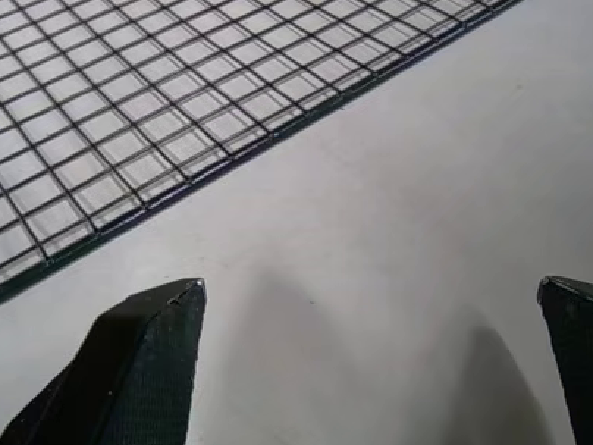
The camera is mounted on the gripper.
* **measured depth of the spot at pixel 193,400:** 10.7 cm
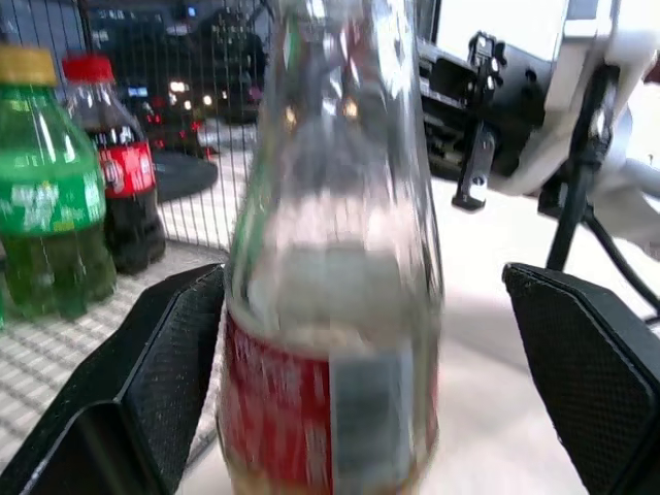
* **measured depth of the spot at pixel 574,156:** 13.9 cm
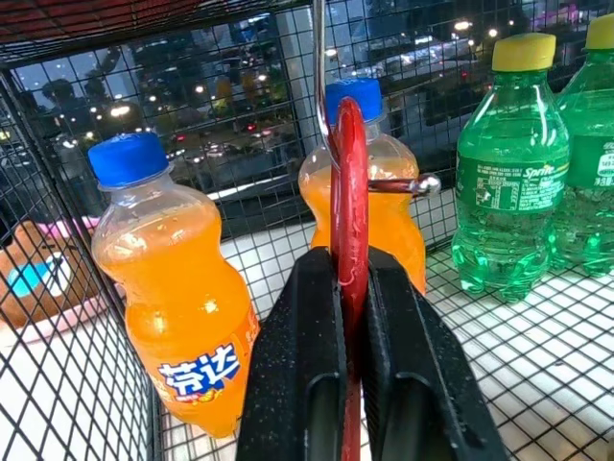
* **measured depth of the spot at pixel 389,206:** 19.3 cm
